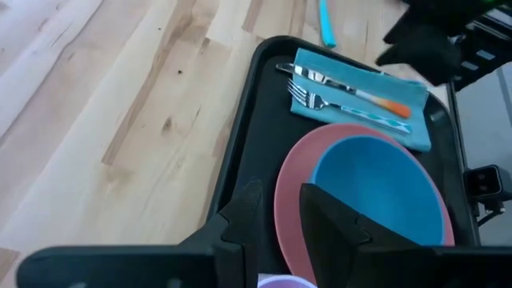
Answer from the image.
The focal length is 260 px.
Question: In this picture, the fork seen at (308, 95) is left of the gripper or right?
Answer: Right.

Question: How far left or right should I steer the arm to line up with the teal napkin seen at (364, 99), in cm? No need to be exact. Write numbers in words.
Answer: Right by sixteen centimetres.

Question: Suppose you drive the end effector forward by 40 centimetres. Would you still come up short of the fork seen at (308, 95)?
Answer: Nope.

